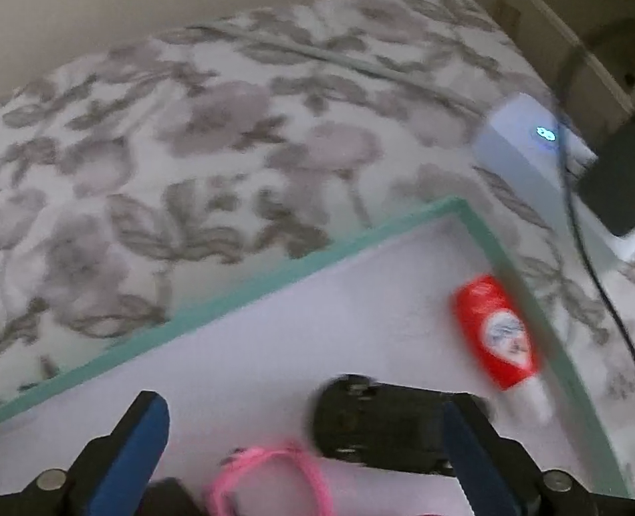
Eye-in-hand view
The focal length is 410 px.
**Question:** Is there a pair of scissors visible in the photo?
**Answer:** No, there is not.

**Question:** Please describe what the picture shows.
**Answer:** The picture shows two gripper fingers above a shallow, pale tray with a green rim, which contains a red and white container, a black object and a pink loop, all on a floral-patterned fabric with a white device and a dark cable nearby.

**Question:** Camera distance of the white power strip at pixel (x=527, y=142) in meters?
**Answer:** 0.202

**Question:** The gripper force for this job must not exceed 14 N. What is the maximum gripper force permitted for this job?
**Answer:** 14 N

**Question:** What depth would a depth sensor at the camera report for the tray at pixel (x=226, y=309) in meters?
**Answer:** 0.168

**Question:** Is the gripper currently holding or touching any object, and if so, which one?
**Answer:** The gripper does not appear to be holding anything, as its two fingers are apart with no object clearly gripped between them.

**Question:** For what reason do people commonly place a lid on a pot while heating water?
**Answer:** A lid retains heat and steam, so the water boils sooner.

